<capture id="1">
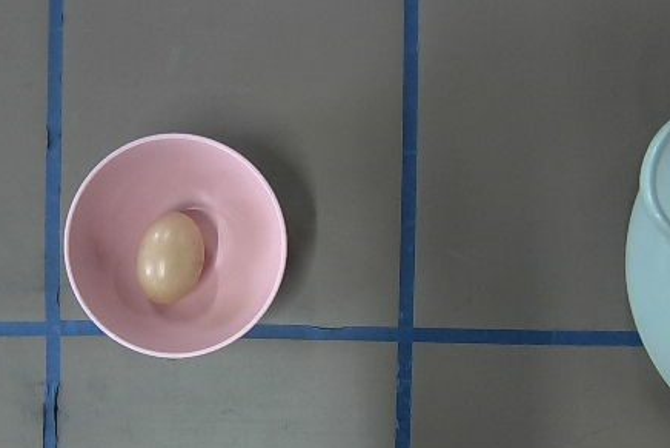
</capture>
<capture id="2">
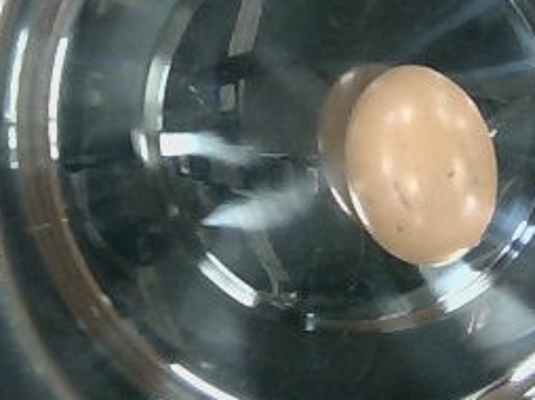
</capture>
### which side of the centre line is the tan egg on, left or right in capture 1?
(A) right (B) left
B

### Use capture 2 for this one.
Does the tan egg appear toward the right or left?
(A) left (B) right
B

